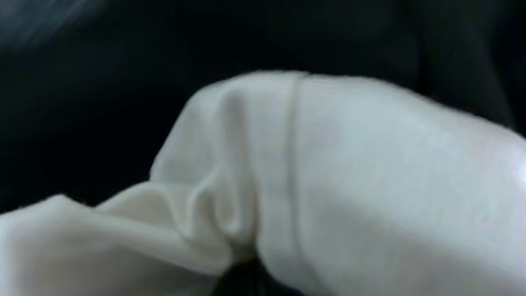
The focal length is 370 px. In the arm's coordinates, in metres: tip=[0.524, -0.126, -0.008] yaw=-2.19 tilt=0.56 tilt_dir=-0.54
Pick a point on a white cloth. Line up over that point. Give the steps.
White cloth: at (399, 207)
Going straight down, the gripper lands at: (257, 272)
Gap right in the picture ≈ 0.036 m
Gap up in the picture ≈ 0.017 m
Picture right, in the arm's axes = (cos(yaw), sin(yaw)) = (cos(-2.19), sin(-2.19)) = (-0.580, -0.814)
Picture up, in the arm's axes = (-sin(yaw), cos(yaw)) = (0.814, -0.580)
Move = gap right × picture right + gap up × picture up = 0.036 × (-0.580, -0.814) + 0.017 × (0.814, -0.580) = (-0.007, -0.039) m
Goal = tip + move = (0.524, -0.126) + (-0.007, -0.039) = (0.517, -0.165) m
Distance to move = √((-0.007)² + (-0.039)²) = 0.040 m
Lined up to begin with (within 0.02 m)? 0.040 ≥ 0.02, so no
